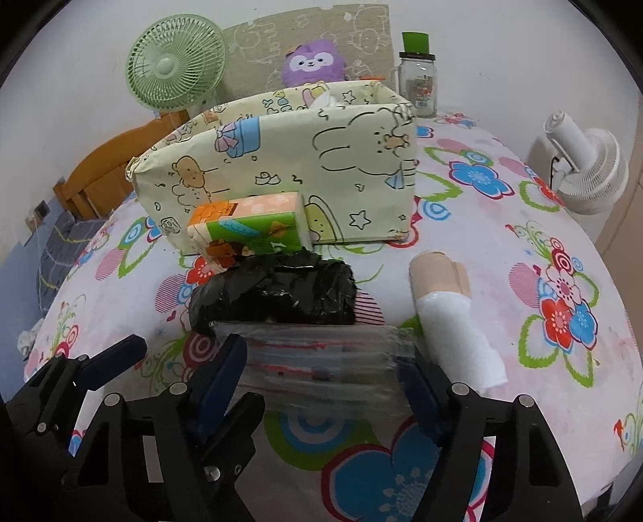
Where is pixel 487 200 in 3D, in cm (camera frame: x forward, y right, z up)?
(19.3, 16.4, 7.3)

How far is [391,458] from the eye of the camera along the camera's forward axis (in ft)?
0.286

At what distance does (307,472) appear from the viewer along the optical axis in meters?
0.088

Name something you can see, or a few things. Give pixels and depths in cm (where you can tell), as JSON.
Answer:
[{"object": "green fan", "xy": [176, 68]}, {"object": "purple plush", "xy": [314, 64], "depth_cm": 36.3}, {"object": "white fan", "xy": [582, 169]}, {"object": "cartoon-printed fabric bin", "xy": [281, 160], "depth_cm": 12.6}, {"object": "green-orange tissue pack", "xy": [249, 229], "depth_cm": 13.3}, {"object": "floral tablecloth", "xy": [502, 224], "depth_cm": 17.0}]

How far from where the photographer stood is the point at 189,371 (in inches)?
5.15

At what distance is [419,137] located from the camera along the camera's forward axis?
30.8 centimetres

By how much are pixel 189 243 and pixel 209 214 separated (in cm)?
6.2

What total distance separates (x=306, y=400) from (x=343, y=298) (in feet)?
0.175

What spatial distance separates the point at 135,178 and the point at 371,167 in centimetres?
15.8

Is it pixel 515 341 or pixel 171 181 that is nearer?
pixel 515 341

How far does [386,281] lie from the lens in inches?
6.01

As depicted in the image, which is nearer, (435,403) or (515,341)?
(435,403)

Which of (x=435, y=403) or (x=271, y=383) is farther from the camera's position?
(x=271, y=383)

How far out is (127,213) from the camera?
31.2 centimetres

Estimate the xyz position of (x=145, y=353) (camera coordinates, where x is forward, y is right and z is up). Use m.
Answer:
(0.135, -0.121, -0.055)

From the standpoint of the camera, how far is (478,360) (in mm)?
93

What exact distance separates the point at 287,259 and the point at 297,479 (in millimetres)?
115

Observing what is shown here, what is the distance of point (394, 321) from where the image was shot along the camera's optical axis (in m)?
0.134
